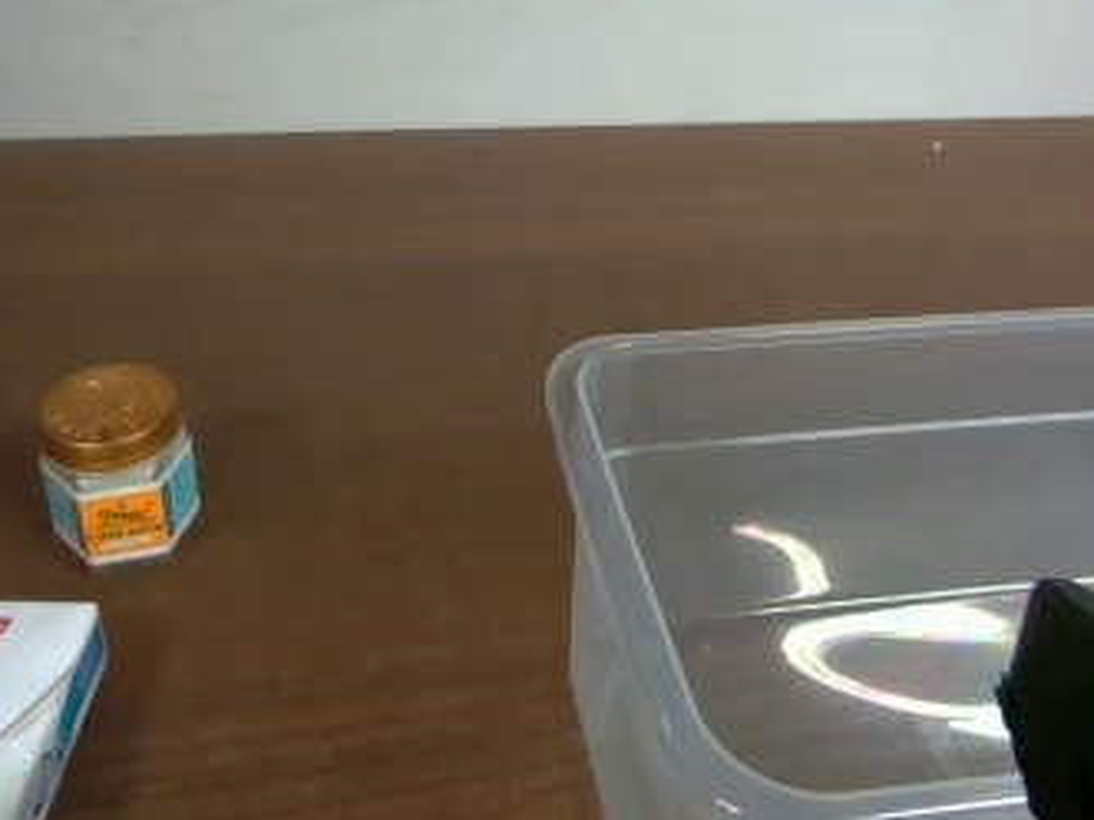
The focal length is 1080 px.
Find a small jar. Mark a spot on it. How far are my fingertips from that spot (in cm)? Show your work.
Where the fingertips would meet: at (494, 643), depth: about 9.5 cm
Small jar: at (120, 464), depth: about 30.5 cm
Ahead = object depth - fingertip depth = 30.5 - 9.5 = 21.0 cm
Right of the fingertips: about -10.8 cm
Down from the fingertips: about 2.3 cm
Distance = sqrt(ahead^2 + right^2 + down^2) = sqrt(21.0^2 + (-10.8)^2 + 2.3^2) = 23.7 cm
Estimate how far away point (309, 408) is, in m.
0.40
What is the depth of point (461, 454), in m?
0.38
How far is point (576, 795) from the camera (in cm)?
26.6
